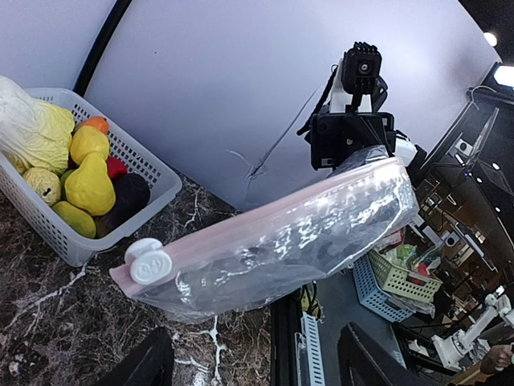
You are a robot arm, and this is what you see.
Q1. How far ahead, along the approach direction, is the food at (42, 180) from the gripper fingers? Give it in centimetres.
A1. ~20.9 centimetres

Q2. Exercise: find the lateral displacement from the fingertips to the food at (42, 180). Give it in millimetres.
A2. 278 millimetres to the left

